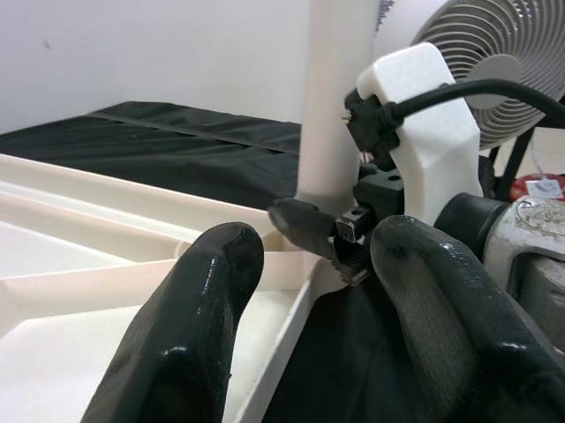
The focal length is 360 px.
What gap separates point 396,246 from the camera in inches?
3.38

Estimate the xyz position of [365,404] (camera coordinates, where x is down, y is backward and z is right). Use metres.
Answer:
(0.095, -0.173, 0.039)

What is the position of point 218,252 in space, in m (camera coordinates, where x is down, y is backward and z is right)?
(0.009, -0.075, -0.014)

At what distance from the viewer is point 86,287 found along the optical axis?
8.19 inches

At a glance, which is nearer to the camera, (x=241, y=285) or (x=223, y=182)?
(x=241, y=285)

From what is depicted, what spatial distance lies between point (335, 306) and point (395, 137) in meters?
0.118

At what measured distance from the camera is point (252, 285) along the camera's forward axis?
9.4cm

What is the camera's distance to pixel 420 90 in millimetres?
145

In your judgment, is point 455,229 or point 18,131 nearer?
point 455,229

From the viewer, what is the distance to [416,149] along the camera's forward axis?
0.471ft

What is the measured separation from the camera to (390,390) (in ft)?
0.587

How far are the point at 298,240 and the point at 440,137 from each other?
91mm

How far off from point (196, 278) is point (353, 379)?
14.9 cm

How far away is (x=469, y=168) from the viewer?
0.529 ft

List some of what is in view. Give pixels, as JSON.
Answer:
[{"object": "leg", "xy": [335, 96]}]

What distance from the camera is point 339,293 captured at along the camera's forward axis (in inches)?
9.07

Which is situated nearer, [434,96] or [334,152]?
[434,96]

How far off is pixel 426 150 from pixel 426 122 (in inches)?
0.46
